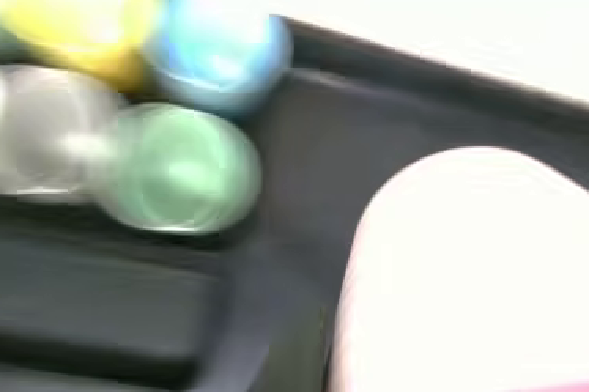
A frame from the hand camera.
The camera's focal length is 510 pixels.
- narrower than 0.1 meters, the stored cups at (x=177, y=167)?
- yes
- please estimate depth for the stored cups at (x=177, y=167)
Measure in m.
- 0.321 meters
